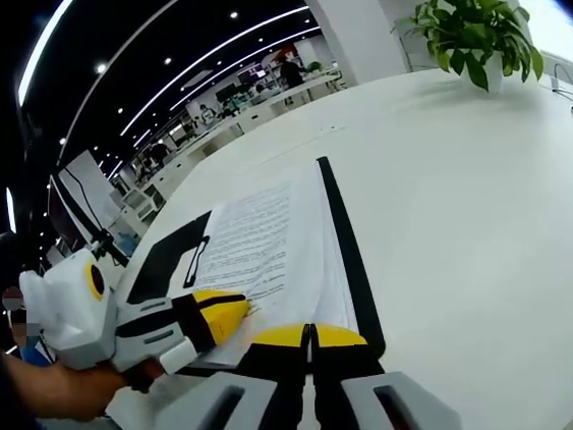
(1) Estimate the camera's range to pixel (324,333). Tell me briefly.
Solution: Roughly 0.09 m.
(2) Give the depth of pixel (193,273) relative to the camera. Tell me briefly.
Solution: Maybe 0.27 m.
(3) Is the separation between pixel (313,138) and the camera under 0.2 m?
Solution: No
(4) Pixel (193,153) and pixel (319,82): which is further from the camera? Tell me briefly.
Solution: My answer is pixel (193,153).
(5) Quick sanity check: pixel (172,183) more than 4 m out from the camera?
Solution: No
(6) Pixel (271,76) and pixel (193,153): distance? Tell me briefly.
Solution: I get 2.97 m.
